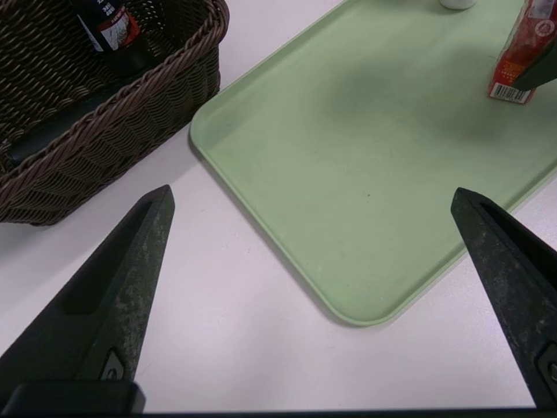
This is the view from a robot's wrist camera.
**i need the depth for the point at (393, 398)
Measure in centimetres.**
25.9

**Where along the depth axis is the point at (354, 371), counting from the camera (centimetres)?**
27.1

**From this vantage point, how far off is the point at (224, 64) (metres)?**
0.419

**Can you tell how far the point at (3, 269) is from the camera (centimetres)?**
37.4

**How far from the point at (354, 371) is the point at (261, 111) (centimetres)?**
25.3

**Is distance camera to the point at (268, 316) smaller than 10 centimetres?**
No

